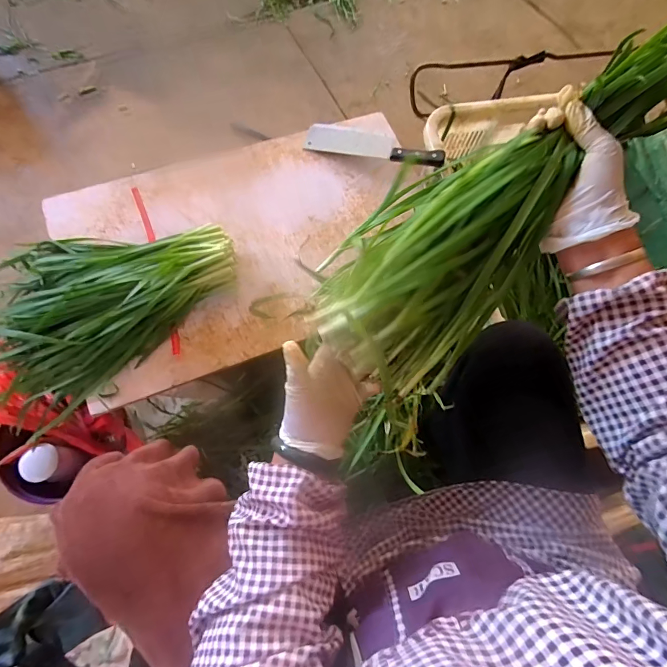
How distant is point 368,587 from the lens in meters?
0.425

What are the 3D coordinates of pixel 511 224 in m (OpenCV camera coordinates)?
(0.170, -0.104, 0.379)

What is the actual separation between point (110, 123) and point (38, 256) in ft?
2.430

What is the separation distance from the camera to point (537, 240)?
390 millimetres

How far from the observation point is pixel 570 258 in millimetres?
391

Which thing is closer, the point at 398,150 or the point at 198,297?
the point at 198,297

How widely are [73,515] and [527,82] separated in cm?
159.0

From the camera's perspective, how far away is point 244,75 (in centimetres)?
122.3

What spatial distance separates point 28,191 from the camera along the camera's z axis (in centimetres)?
107.1

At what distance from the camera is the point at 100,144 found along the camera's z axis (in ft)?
3.780

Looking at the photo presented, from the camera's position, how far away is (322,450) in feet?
1.336

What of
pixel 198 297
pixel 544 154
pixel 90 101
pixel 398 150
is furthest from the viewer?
pixel 90 101

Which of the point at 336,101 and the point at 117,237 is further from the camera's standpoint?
the point at 336,101

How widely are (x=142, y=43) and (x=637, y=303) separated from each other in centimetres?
155.4

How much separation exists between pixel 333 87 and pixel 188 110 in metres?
0.461

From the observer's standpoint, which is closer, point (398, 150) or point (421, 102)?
point (398, 150)

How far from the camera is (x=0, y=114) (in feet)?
3.849

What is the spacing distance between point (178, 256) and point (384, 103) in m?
0.972

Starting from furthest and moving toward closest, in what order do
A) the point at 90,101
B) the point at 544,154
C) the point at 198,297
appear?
the point at 90,101 → the point at 198,297 → the point at 544,154

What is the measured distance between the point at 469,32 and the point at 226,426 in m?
1.593

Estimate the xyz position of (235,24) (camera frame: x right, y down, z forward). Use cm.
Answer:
(-31.5, -99.2, 127.3)

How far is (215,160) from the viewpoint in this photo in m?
0.761

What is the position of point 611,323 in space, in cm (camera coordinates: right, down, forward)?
(25.4, -0.9, 36.1)
